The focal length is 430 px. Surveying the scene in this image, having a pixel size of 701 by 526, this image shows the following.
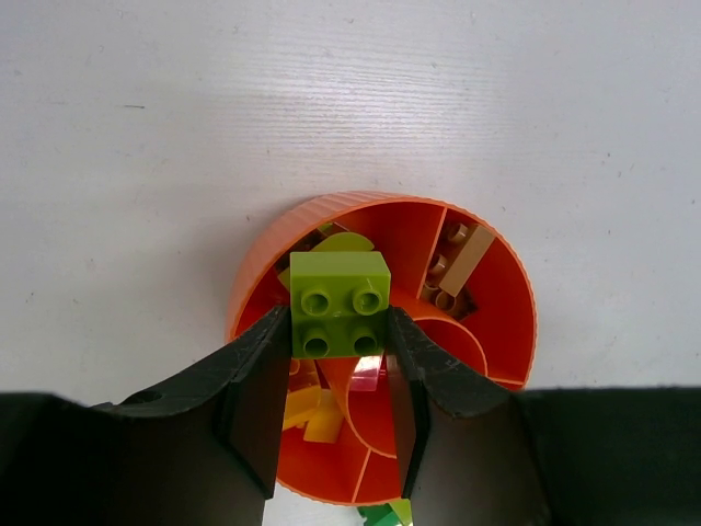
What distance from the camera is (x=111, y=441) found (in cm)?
4.6

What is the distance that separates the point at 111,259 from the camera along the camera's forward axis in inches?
9.28

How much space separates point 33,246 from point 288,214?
0.136m

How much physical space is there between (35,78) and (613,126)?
361 mm

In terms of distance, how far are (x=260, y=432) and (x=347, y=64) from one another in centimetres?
21.6

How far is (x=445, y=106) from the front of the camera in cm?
27.1

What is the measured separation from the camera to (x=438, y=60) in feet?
0.862

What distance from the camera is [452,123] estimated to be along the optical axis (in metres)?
0.275

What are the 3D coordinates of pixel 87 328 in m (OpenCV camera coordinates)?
(-0.151, 0.033, 0.240)

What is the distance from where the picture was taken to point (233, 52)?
0.229 m

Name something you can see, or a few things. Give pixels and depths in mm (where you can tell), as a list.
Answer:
- lime brick (341,301): 139 mm
- round orange dish (275,235)

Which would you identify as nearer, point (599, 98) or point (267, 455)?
point (267, 455)

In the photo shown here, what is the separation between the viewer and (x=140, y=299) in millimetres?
245

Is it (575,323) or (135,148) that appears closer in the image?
(135,148)

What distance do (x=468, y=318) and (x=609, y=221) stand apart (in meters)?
0.168

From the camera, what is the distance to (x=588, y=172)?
0.313 m

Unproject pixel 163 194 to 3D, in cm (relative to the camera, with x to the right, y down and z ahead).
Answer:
(-10.5, -4.1, 23.6)
